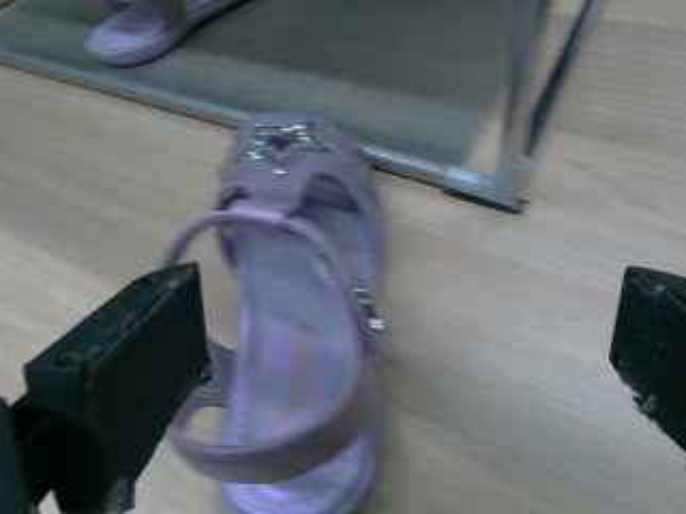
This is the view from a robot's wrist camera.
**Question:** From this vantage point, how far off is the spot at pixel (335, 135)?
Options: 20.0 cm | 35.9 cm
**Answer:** 20.0 cm

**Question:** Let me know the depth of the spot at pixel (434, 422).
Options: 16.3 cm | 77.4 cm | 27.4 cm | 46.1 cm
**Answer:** 16.3 cm

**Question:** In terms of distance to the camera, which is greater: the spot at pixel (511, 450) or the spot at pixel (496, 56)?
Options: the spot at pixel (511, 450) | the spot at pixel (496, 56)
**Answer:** the spot at pixel (496, 56)

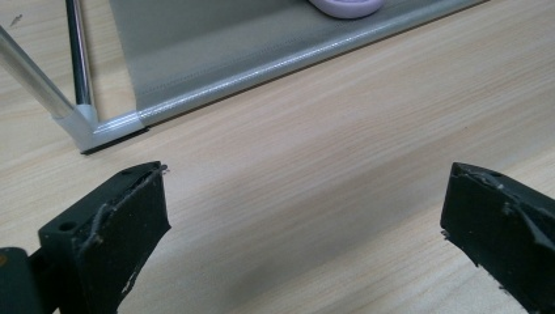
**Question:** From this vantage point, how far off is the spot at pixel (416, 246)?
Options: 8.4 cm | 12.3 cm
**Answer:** 12.3 cm

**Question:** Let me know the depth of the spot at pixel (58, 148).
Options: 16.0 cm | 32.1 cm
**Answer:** 16.0 cm

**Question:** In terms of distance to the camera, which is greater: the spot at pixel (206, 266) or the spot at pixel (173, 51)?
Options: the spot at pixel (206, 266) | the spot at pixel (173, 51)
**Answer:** the spot at pixel (173, 51)

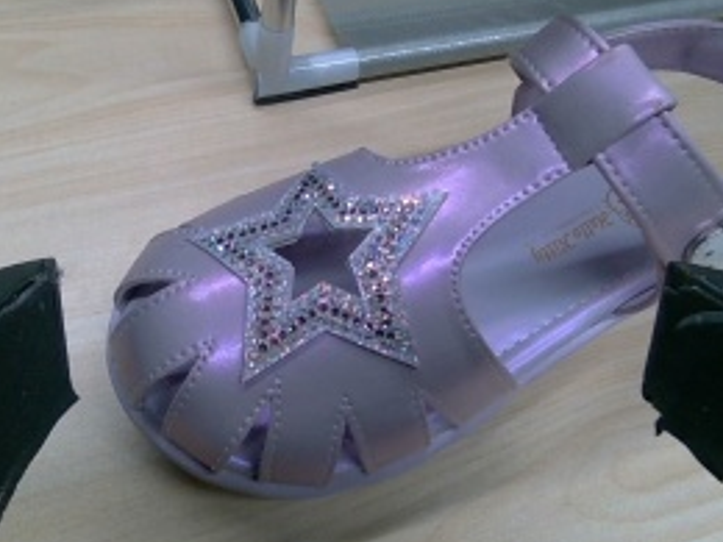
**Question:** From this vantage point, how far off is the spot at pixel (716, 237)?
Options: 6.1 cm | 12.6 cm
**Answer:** 12.6 cm

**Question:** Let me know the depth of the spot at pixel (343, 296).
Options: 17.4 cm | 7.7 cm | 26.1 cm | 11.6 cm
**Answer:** 11.6 cm

